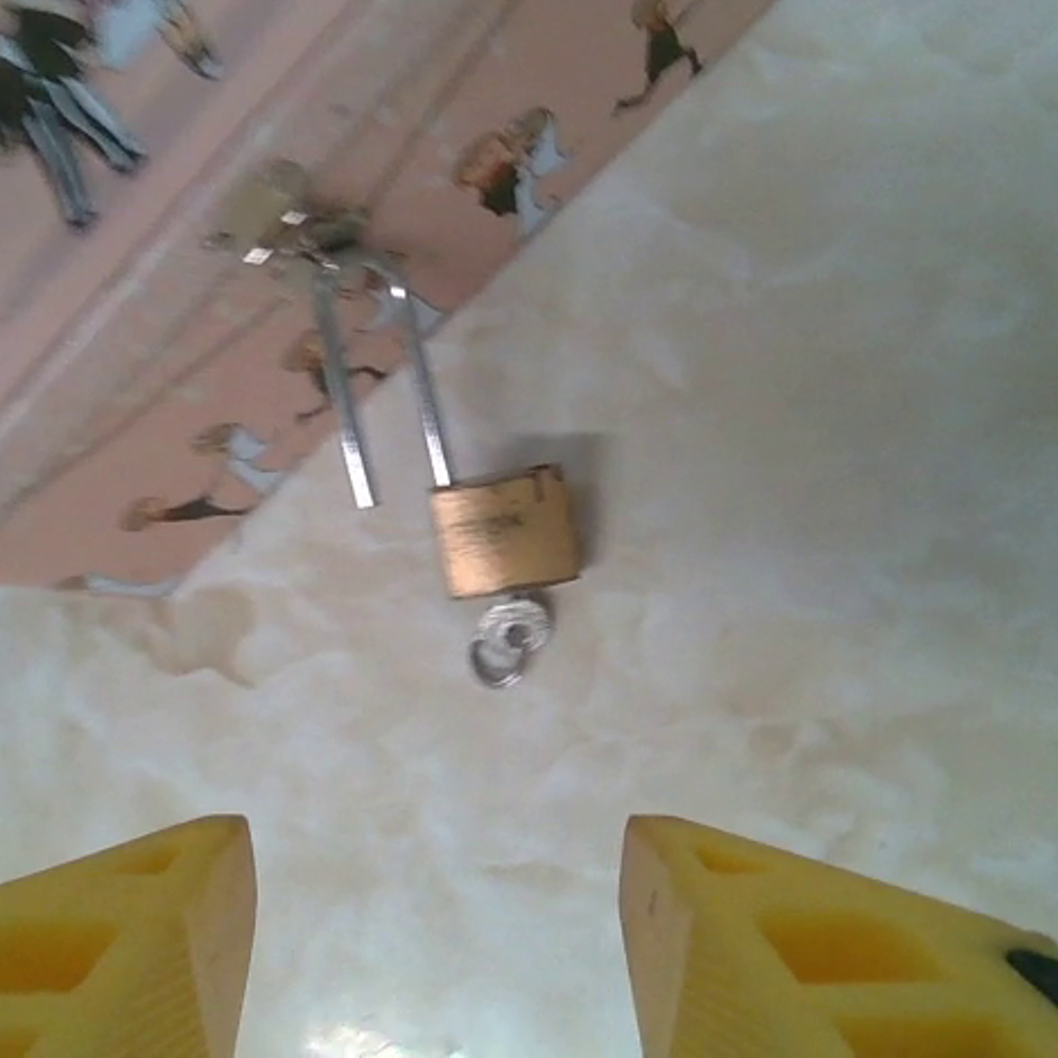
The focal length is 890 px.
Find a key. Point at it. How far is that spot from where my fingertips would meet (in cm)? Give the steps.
Where the fingertips would meet: at (438, 860), depth ≈ 9.3 cm
Key: at (509, 640), depth ≈ 20.9 cm
Ahead = object depth - fingertip depth = 20.9 - 9.3 = 11.6 cm
Right of the fingertips ≈ 1.8 cm
Down from the fingertips ≈ -0.8 cm
Straight-line distance = √(ahead² + right² + down²) = √(11.6² + 1.8² + (-0.8)²) = 11.8 cm
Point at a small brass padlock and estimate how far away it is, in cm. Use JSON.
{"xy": [503, 532], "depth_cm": 19.4}
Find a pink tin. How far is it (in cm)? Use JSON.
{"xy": [46, 313], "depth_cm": 17.2}
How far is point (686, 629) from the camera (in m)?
0.191
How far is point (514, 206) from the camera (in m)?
0.207
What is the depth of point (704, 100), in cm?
20.8
